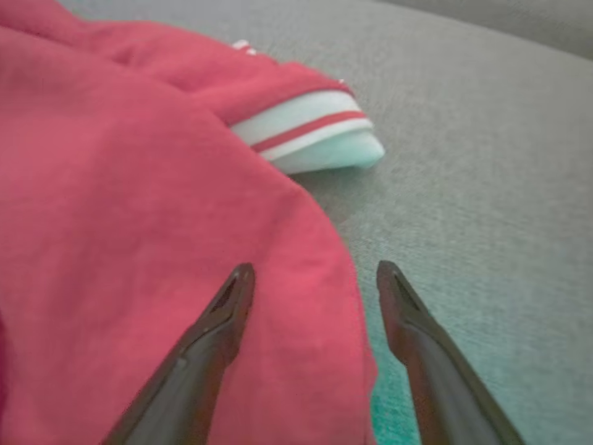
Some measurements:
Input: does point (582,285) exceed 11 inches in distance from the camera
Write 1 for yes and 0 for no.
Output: 0
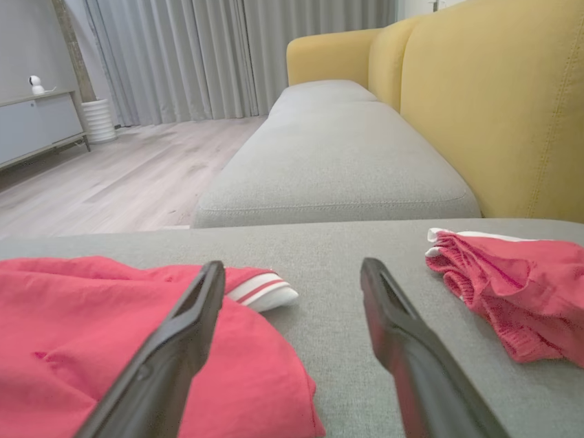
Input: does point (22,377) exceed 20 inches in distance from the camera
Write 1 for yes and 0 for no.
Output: 0
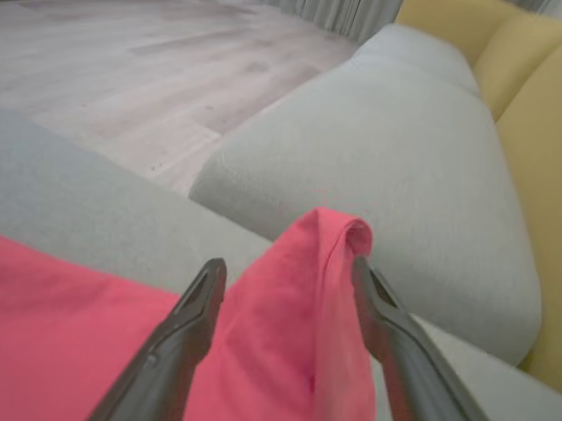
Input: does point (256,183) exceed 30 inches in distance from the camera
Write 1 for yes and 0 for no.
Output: 0
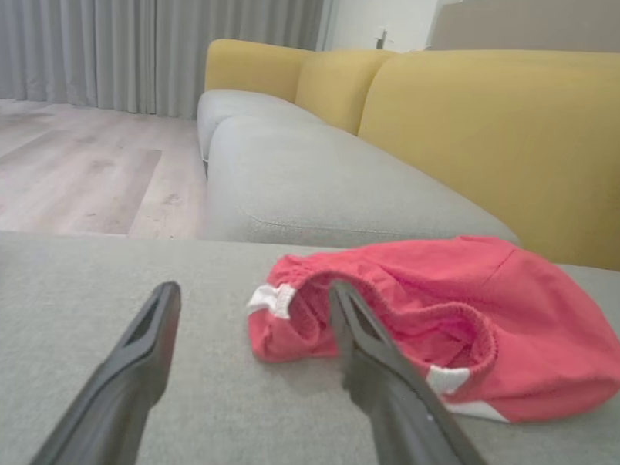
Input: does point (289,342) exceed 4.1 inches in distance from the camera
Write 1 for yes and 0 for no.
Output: 1
